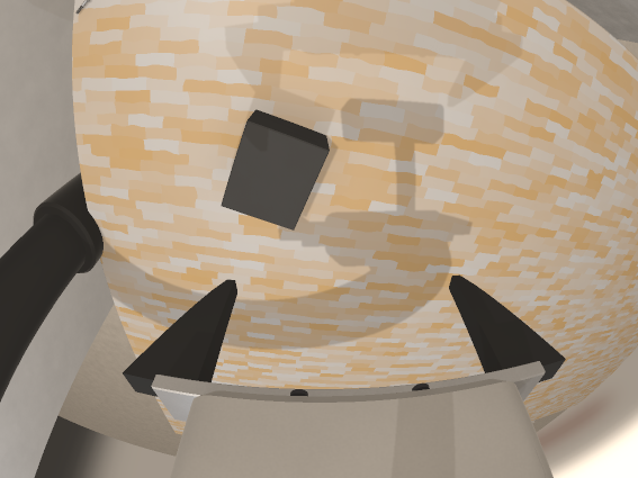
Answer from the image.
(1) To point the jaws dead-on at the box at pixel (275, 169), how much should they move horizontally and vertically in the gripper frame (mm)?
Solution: 42 to the left, then 31 up
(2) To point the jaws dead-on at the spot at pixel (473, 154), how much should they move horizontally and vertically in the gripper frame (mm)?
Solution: 115 to the right, then 34 up
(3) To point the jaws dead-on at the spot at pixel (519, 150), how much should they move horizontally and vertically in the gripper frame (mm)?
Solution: 164 to the right, then 41 up
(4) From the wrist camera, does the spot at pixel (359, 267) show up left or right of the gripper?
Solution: right
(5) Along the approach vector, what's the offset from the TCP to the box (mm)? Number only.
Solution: 78
